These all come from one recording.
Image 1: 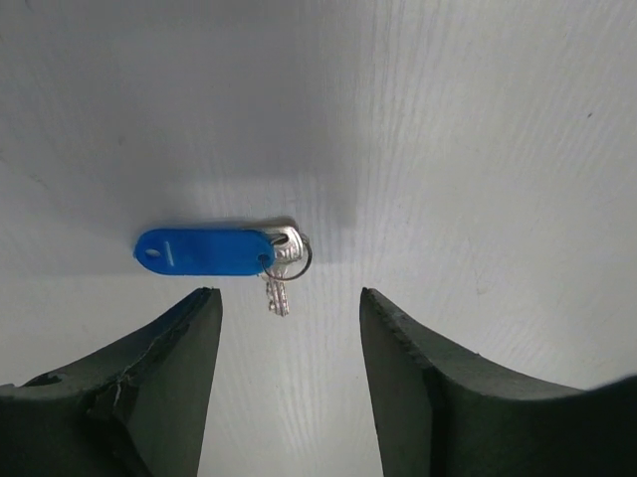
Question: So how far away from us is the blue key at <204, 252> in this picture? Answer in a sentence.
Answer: The distance between the camera and the blue key at <204, 252> comes out to 15.3 cm.

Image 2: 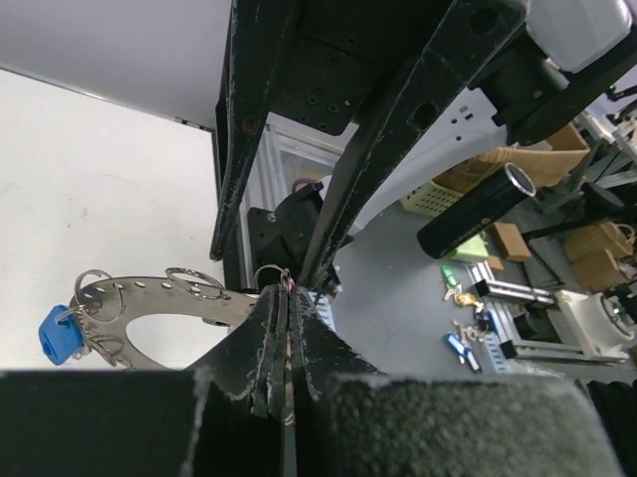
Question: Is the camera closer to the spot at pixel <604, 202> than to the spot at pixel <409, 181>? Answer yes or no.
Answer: no

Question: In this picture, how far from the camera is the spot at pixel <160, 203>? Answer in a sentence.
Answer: The spot at pixel <160, 203> sits 54.5 cm from the camera.

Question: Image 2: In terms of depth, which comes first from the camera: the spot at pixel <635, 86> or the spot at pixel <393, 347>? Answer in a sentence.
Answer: Of the spot at pixel <635, 86> and the spot at pixel <393, 347>, nearest the camera position is the spot at pixel <393, 347>.

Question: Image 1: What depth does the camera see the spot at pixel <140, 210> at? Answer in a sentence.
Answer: The spot at pixel <140, 210> is at a depth of 14.5 cm.

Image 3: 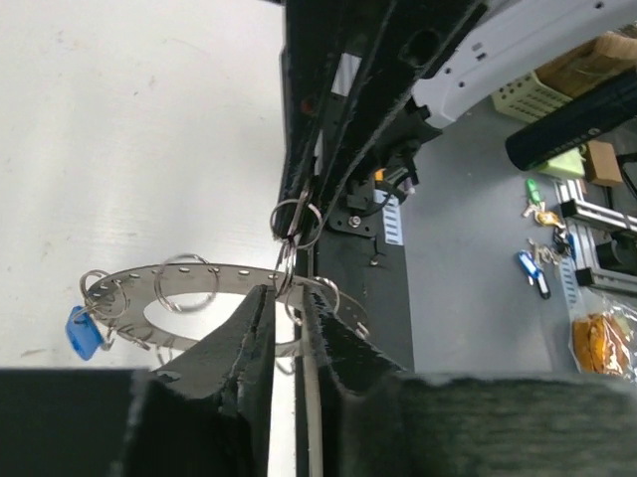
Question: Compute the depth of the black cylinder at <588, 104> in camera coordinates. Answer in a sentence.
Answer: The distance between the camera and the black cylinder at <588, 104> comes out to 65.7 cm.

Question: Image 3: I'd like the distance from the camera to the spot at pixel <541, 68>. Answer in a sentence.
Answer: Seen from the camera, the spot at pixel <541, 68> lies at a depth of 70.7 cm.

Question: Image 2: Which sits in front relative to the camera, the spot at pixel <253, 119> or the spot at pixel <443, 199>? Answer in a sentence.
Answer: Between the spot at pixel <443, 199> and the spot at pixel <253, 119>, the nearer to the camera turns out to be the spot at pixel <253, 119>.

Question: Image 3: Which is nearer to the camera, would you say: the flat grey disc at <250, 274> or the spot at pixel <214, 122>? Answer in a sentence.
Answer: Depth-wise, of the flat grey disc at <250, 274> and the spot at pixel <214, 122>, the nearer is the flat grey disc at <250, 274>.

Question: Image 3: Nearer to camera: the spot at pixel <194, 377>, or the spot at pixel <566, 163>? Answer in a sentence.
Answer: Measured from the camera, the closer of the spot at pixel <194, 377> and the spot at pixel <566, 163> is the spot at pixel <194, 377>.

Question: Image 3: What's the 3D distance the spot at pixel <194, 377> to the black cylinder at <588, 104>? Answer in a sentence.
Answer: Taking depth into account, the spot at pixel <194, 377> and the black cylinder at <588, 104> are 75.2 cm apart.

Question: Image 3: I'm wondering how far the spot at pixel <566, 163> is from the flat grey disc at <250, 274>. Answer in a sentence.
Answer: distance from the flat grey disc at <250, 274> to the spot at pixel <566, 163> is roughly 79.5 cm

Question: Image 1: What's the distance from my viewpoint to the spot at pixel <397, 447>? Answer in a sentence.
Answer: In camera coordinates, the spot at pixel <397, 447> has a depth of 9.6 cm.

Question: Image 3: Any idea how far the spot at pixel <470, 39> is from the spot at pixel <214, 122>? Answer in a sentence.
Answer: The straight-line distance between the spot at pixel <470, 39> and the spot at pixel <214, 122> is 27.0 cm.

